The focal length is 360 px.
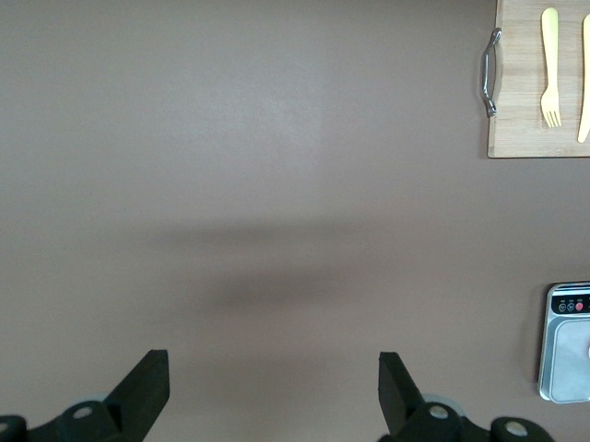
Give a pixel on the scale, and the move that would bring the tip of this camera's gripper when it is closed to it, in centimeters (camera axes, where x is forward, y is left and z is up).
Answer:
(563, 364), offset (40.1, -43.5, -16.0)

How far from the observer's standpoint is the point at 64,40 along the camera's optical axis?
0.445 meters

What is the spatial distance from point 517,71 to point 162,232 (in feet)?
1.807

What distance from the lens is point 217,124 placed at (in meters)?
0.480

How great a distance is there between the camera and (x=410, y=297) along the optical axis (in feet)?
1.810

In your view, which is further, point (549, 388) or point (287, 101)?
point (549, 388)

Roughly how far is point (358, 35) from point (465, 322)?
46.2 centimetres

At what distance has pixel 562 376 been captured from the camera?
56.9 cm

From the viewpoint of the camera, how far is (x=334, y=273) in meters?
0.532

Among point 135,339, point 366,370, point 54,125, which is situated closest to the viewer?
point 54,125

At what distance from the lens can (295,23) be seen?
1.537 ft

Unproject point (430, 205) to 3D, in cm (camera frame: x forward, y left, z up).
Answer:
(53.0, -19.6, 2.9)

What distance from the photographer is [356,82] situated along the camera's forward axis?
1.604 feet

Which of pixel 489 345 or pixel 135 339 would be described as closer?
pixel 135 339

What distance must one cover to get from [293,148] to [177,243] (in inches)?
8.28

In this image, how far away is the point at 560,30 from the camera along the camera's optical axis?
1.635 ft

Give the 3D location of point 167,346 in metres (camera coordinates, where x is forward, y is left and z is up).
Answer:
(0.526, 0.193, -0.180)

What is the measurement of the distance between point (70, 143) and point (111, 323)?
256mm
